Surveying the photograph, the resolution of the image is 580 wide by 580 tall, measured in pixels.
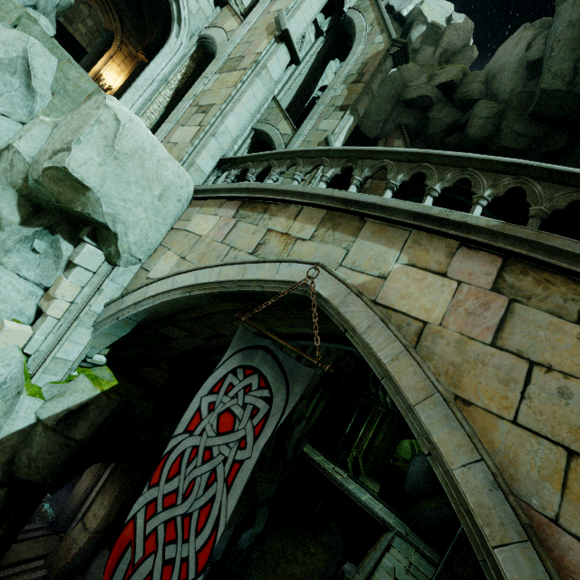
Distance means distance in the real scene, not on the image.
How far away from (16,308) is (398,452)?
43603 mm

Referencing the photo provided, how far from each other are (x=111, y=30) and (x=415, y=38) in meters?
19.1

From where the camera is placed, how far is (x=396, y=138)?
18.2 meters

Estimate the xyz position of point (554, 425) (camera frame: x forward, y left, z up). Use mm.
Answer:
(2703, -2462, -1263)

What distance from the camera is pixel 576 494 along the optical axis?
2463 millimetres

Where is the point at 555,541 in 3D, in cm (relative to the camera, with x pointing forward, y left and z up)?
(240, -220, -208)

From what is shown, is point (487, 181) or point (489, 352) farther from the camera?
point (487, 181)

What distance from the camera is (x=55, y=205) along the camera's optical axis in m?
5.96

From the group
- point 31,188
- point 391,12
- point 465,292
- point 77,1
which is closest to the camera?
point 465,292

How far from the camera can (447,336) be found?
3.42 metres

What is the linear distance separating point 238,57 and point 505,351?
10.1 meters

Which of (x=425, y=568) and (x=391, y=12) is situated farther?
(x=391, y=12)

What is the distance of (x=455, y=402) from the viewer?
311cm

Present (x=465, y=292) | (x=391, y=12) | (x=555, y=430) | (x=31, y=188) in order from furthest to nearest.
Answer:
1. (x=391, y=12)
2. (x=31, y=188)
3. (x=465, y=292)
4. (x=555, y=430)

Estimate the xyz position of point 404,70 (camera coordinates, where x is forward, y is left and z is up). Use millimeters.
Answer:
(18781, -7424, 14233)

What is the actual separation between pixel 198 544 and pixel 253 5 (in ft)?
60.6

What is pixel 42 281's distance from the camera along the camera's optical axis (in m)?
6.40

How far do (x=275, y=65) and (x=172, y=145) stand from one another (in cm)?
358

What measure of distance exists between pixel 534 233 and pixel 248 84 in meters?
7.55

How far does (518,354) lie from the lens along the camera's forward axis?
10.0 ft

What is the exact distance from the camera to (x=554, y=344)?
9.70 ft

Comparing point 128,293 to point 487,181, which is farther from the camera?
point 128,293

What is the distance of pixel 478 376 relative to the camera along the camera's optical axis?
10.2ft
